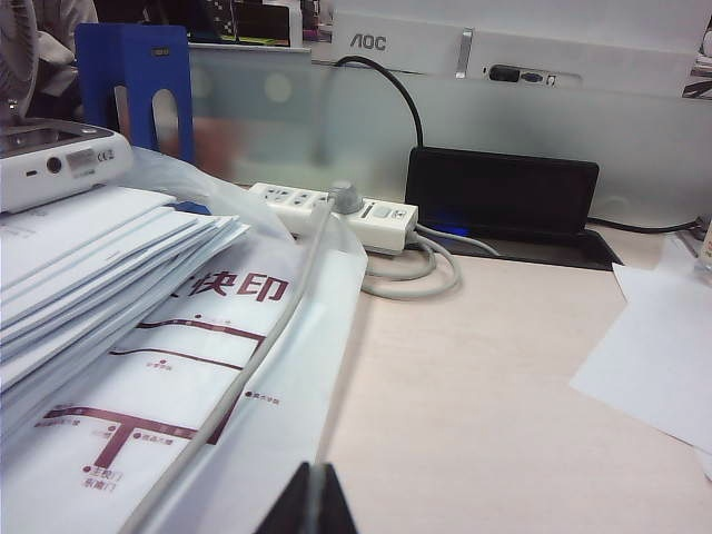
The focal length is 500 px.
[request] Is it the spot at pixel (x=191, y=119) or the plastic sleeve near (x=135, y=335) that's closer to the camera?
[reply] the plastic sleeve near (x=135, y=335)
[request] How far does the camera sit from the white power strip near (x=384, y=231)?
[reply] The white power strip near (x=384, y=231) sits about 515 mm away.
[request] Does the spot at pixel (x=665, y=128) lie beyond 1000 mm of the camera? (yes/no)
[reply] No.
